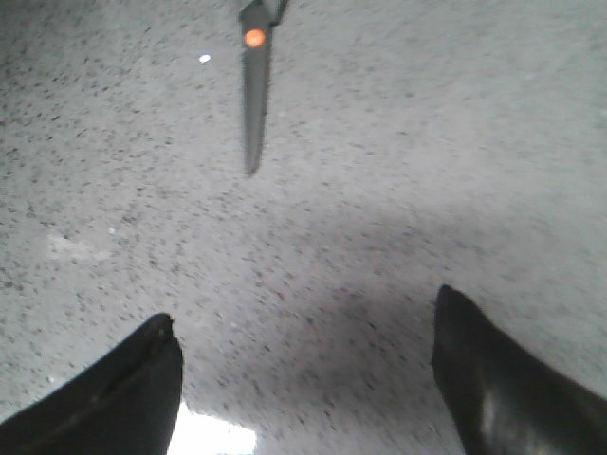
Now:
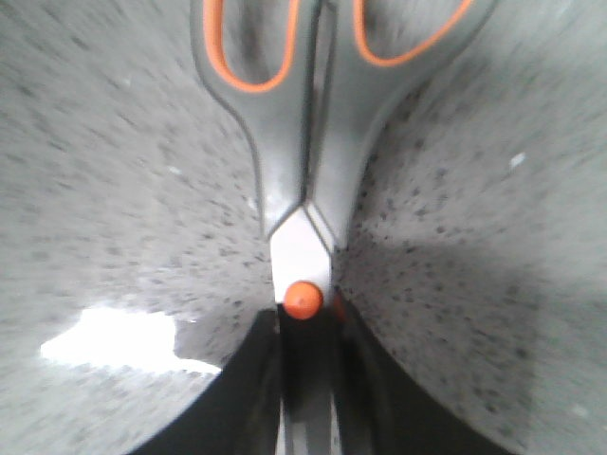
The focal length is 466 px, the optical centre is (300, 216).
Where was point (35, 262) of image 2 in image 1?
[84, 44]
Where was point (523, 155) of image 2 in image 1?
out of view
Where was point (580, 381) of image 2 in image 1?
[406, 82]
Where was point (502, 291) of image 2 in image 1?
[356, 41]
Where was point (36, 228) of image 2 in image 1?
[85, 27]
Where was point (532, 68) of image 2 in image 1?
out of view
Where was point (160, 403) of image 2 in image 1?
[165, 115]
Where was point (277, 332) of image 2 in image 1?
on the gripper
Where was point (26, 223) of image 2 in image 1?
[78, 24]
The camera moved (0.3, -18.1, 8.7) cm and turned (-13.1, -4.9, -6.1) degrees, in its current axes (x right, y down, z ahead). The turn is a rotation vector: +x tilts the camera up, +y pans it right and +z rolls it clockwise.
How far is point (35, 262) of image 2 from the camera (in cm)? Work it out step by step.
In image 1: (84, 44)
Lens distortion: small
Corrected for the turn = (84, 44) rotated by (13.1, 4.9, 6.1) degrees = (134, -105)
Parallax in y = -105 − 262 = -367 px
Pixels from centre = -105 − 216 = -321 px
Depth = (focal length × move down − pixels from centre × move ahead) ÷ parallax = (466 × (-18.1) − (-321) × 8.7) ÷ (-367) = (-8434.6 − (-2792.7)) ÷ (-367) = -5641.9 ÷ (-367) = 15.4 cm
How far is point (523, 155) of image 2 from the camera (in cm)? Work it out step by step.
In image 1: out of view, so can't triangulate
Depth by eye ≈ 15.5 cm
